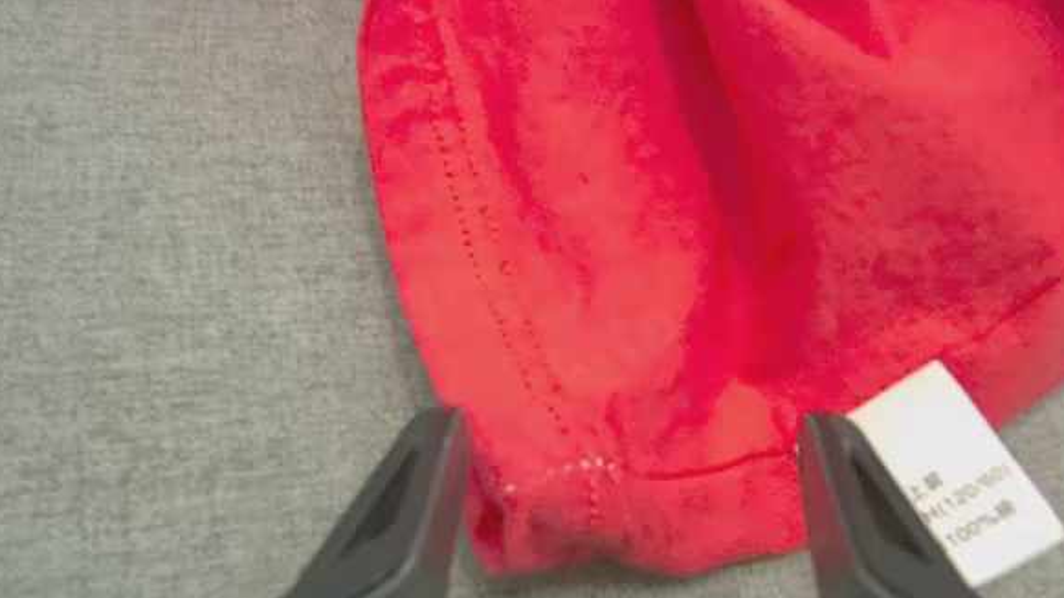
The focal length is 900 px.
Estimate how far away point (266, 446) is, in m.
0.12
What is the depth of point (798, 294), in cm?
14.0
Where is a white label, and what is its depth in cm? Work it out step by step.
Pixel: (956, 472)
Edges: (893, 385), (1023, 565)
Size in the image = √((1023 - 893)² + (565 - 385)²) = 222 px
Actual size ≈ 3.1 cm
Distance from the camera = focal length × actual size / size in the image = 900 × 3.1 / 222 = 12.6 cm
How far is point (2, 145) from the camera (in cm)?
14.2
